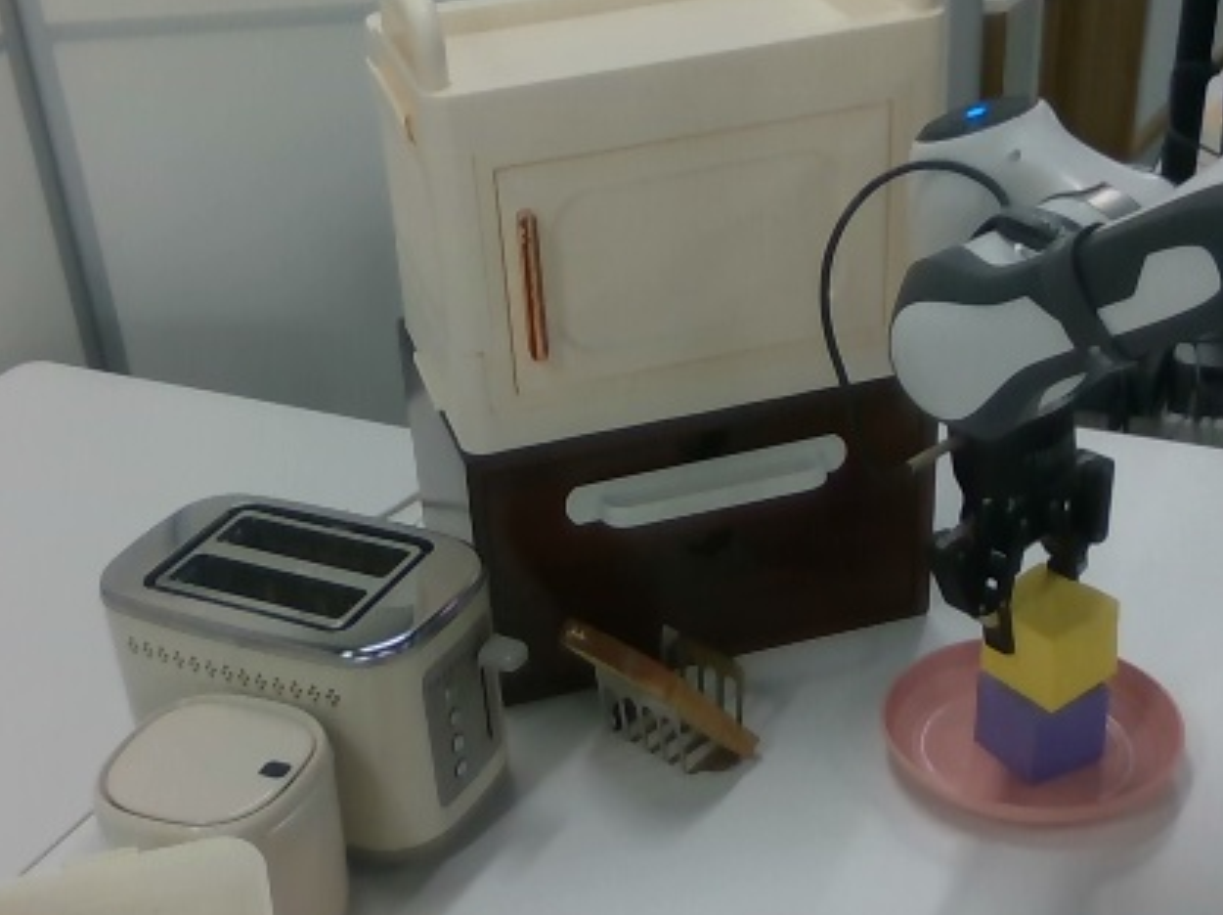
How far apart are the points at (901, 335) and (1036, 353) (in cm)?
8.3
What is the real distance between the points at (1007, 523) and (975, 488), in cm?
3.5
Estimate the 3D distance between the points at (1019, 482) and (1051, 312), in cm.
24.7
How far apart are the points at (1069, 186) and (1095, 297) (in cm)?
14.5
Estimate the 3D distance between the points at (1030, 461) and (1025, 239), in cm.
19.6
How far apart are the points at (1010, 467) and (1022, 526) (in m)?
0.051
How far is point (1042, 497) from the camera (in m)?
1.128
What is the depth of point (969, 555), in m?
1.112
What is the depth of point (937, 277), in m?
0.913
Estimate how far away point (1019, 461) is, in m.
1.078
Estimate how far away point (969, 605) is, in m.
1.131
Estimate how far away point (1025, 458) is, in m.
1.077
